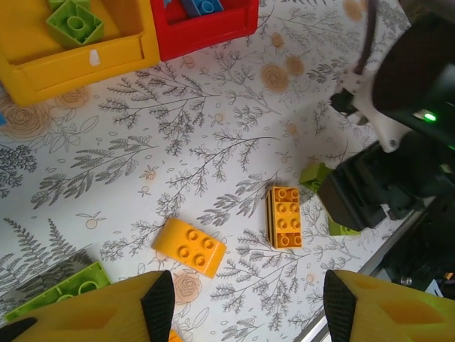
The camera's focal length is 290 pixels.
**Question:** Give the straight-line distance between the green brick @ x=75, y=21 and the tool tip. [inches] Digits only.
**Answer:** 10.6

